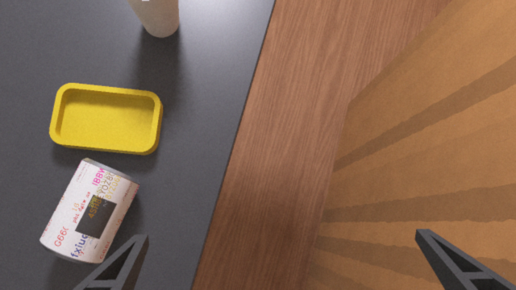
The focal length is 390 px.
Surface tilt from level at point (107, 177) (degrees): 15 degrees
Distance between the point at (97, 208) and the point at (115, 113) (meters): 0.144 m
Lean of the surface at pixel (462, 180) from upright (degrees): 0 degrees
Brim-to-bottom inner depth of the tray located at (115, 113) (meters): 0.016 m
